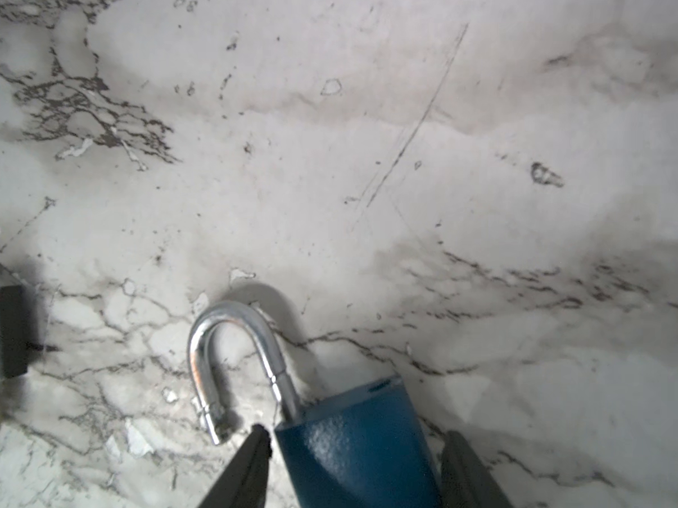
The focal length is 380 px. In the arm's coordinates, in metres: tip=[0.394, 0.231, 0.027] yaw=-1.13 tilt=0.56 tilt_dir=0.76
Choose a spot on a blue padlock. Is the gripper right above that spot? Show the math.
Blue padlock: at (360, 481)
Where the gripper would land: (353, 454)
Error right in the image ≈ 0.001 m
Error up in the image ≈ -0.006 m
Image right, in the arm's axes = (cos(yaw), sin(yaw)) = (cos(-1.13), sin(-1.13)) = (0.427, -0.904)
Image up, in the arm's axes = (-sin(yaw), cos(yaw)) = (0.904, 0.427)
Move = error right × image right + error up × image up = 0.001 × (0.427, -0.904) + (-0.006) × (0.904, 0.427) = (-0.005, -0.003) m
Target = tip + move = (0.394, 0.231) + (-0.005, -0.003) = (0.389, 0.228) m
Distance to move = √((-0.005)² + (-0.003)²) = 0.006 m
Lined up (within 0.02 m)? 0.006 < 0.02, so yes
